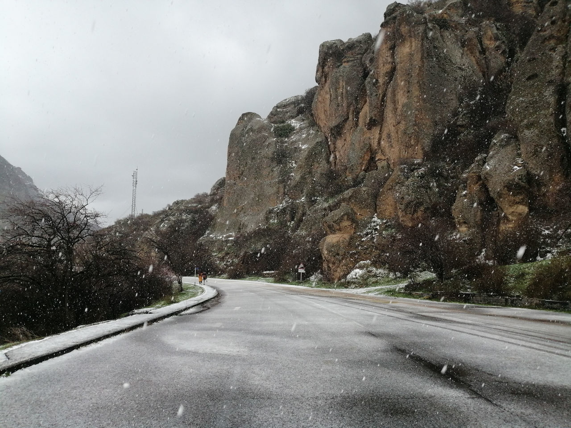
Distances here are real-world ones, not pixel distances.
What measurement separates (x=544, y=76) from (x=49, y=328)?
3475cm

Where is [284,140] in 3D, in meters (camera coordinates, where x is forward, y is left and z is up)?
(70.44, 0.13, 14.51)

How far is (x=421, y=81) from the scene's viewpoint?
38219 mm

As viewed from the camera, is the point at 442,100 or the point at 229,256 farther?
the point at 229,256

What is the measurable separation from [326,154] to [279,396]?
57053 mm

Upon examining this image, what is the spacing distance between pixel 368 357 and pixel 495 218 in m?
23.7

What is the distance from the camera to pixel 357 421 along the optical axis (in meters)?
2.94

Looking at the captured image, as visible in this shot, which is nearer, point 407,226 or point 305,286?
point 407,226

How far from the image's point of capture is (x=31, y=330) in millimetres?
13539

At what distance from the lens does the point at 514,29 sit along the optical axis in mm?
39812

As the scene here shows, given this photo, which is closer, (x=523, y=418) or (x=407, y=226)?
(x=523, y=418)

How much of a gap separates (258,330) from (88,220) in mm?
10135

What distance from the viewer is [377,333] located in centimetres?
739

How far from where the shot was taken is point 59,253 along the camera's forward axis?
1369cm

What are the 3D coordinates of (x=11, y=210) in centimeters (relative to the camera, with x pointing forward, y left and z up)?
(1313, 1010, 14)

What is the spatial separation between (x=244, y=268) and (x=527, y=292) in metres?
45.1

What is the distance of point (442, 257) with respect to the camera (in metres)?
20.9

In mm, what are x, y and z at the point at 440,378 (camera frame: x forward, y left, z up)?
(4133, -1798, -1907)

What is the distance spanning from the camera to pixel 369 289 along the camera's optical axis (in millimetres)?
25953

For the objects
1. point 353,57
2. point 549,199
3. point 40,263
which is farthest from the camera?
point 353,57

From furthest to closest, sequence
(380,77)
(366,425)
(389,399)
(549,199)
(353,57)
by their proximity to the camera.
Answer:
(353,57) > (380,77) > (549,199) > (389,399) > (366,425)

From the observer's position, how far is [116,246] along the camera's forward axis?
16609mm

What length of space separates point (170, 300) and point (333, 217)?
24353 millimetres
